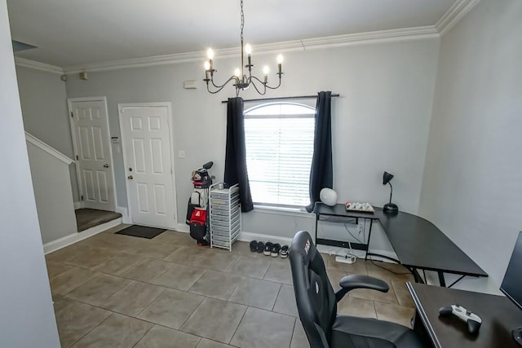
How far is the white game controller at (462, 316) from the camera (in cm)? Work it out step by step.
Opposite edges: (440, 307), (479, 329)
Physical size ≈ 20.9 cm
Apparent size = √((479 - 440)² + (329 - 307)²) = 45 px
Focal length ≈ 240 px
Distance = focal length · physical size / apparent size = 240 · 20.9 / 45 = 111.5 cm
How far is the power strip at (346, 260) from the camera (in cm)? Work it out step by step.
Opposite edges: (334, 259), (355, 260)
Physical size ≈ 27.0 cm
Apparent size = √((355 - 334)² + (260 - 259)²) = 21 px
Distance = focal length · physical size / apparent size = 240 · 27.0 / 21 = 308.6 cm
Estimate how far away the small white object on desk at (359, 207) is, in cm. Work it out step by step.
Opposite edges: (345, 206), (374, 208)
Physical size ≈ 34.7 cm
Apparent size = √((374 - 345)² + (208 - 206)²) = 29 px
Distance = focal length · physical size / apparent size = 240 · 34.7 / 29 = 287.2 cm
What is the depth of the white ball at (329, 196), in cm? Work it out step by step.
Opposite edges: (328, 187), (328, 206)
Physical size ≈ 22.7 cm
Apparent size = 206 - 187 = 19 px
Distance = focal length · physical size / apparent size = 240 · 22.7 / 19 = 286.7 cm
